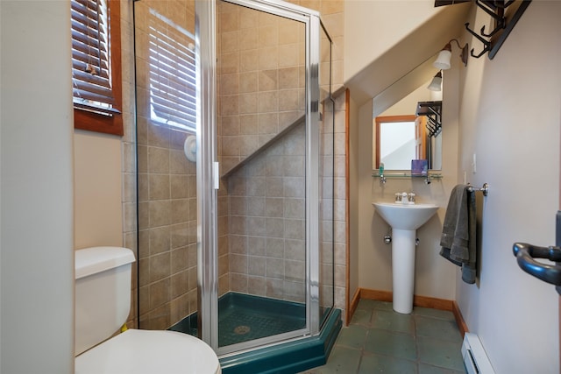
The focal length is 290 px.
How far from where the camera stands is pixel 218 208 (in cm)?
164

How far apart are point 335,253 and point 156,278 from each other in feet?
3.91

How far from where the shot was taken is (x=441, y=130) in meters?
2.40

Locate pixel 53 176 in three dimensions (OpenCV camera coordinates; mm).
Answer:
(-310, -14, 399)

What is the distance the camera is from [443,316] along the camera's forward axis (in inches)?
91.0

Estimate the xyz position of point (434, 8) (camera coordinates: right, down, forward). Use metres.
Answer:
(0.93, -1.09, 1.77)

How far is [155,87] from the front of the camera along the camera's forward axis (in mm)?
1642

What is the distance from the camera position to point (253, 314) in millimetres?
1974

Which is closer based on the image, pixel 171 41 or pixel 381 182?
pixel 171 41

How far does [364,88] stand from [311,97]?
1.98 feet

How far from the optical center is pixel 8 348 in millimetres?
357

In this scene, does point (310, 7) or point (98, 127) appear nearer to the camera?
point (98, 127)

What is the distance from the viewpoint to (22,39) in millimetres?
366

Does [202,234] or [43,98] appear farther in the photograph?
[202,234]

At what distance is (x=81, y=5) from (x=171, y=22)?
511 mm

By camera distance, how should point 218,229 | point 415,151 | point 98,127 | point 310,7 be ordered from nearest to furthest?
point 98,127 < point 218,229 < point 310,7 < point 415,151

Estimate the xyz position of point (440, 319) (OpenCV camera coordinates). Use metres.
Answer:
(1.24, 1.03, 2.26)

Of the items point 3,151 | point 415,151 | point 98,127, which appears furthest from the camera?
point 415,151

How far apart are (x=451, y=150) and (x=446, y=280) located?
108 centimetres

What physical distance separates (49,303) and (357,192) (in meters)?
2.38

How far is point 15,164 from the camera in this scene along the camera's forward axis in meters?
0.36

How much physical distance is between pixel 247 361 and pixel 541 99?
1659mm

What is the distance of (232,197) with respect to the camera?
6.39 ft
